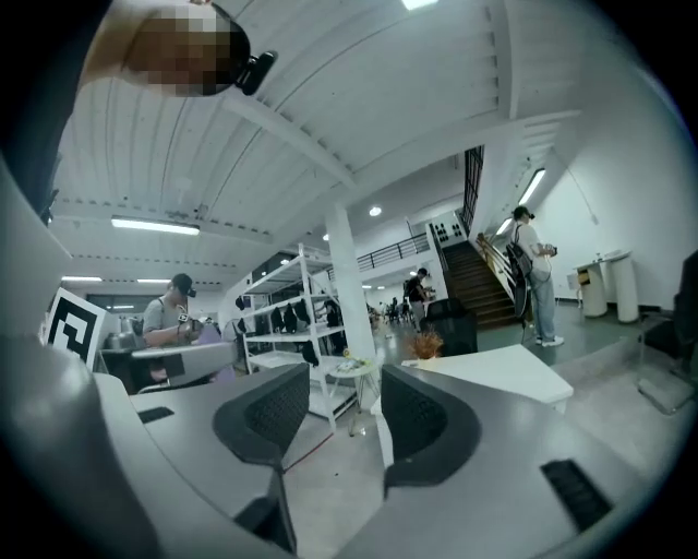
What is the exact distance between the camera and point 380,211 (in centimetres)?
684.6

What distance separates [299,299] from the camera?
1.62m

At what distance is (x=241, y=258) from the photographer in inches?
137.23

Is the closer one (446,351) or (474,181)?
(446,351)

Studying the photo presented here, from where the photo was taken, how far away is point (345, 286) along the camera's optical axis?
1881mm

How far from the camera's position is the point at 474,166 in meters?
2.52

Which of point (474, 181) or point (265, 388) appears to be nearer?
point (265, 388)

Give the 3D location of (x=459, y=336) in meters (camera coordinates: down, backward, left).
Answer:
(0.459, -1.220, -0.983)

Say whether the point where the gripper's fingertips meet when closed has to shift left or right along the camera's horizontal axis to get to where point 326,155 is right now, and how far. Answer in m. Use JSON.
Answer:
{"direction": "left", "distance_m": 0.189}

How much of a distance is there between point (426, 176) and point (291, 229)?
19.916 ft

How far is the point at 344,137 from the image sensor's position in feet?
4.37

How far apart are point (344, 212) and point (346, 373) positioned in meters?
1.93

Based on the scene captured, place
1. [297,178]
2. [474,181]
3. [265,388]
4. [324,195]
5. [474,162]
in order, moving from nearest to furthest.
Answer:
[265,388] < [297,178] < [324,195] < [474,162] < [474,181]

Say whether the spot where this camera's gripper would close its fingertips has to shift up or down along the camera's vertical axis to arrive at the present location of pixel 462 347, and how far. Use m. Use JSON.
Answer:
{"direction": "down", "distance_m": 0.495}

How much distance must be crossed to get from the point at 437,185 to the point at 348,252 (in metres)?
6.43

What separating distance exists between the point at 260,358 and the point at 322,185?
283.1 centimetres

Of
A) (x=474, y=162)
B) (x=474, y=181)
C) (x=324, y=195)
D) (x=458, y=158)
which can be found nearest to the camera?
(x=324, y=195)

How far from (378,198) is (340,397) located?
6.76 metres

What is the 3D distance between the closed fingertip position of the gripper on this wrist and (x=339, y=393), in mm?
2176

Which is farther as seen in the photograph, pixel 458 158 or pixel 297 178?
pixel 458 158

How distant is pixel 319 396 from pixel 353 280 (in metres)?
1.51

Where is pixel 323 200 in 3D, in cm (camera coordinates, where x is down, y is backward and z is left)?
(-116.3, -214.2, 31.2)

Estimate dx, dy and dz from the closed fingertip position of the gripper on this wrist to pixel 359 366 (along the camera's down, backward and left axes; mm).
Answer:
(669, -1242, -126)

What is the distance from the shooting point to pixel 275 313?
1.82 m

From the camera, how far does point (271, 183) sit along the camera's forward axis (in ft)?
5.70

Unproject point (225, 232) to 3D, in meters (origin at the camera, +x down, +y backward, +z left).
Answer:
(-0.812, -2.187, 1.892)

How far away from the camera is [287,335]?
1.89 metres
